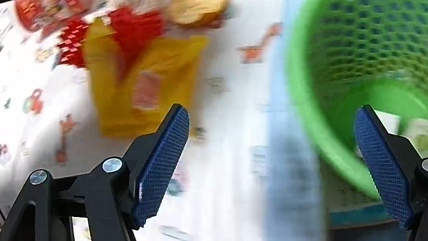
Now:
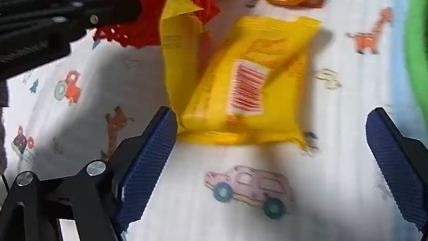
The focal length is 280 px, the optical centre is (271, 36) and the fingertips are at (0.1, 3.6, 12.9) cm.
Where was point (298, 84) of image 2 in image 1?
[189, 89]
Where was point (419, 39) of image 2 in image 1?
[298, 48]
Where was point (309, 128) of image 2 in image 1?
[200, 124]
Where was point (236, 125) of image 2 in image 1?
[139, 120]
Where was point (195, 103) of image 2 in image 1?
[114, 105]
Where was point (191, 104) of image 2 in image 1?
[111, 106]
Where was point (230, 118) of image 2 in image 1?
[134, 115]
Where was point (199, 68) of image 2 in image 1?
[118, 78]
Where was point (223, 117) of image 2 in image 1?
[129, 114]
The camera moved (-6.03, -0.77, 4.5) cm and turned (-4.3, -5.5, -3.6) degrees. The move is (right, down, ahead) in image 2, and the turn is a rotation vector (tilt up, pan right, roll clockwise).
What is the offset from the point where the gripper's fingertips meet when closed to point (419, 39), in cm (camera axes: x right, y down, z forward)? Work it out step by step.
In image 1: (298, 48)
Lens distortion: too large to triangulate
Estimated depth ≈ 17.8 cm
Right of the camera ≈ 10.5 cm
Down from the camera ≈ 0.2 cm
Offset = (right, down, depth) - fingertips = (10.5, 0.2, 17.8) - (0.1, 3.6, 12.9) = (10.4, -3.4, 4.9) cm
Between the fingers? no
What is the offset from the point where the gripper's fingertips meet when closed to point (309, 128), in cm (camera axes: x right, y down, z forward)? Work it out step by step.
In image 1: (200, 124)
Lens distortion: too large to triangulate
Estimated depth ≈ 16.1 cm
Right of the camera ≈ 2.3 cm
Down from the camera ≈ 5.6 cm
Offset = (right, down, depth) - fingertips = (2.3, 5.6, 16.1) - (0.1, 3.6, 12.9) = (2.2, 2.0, 3.2) cm
Between the fingers? no
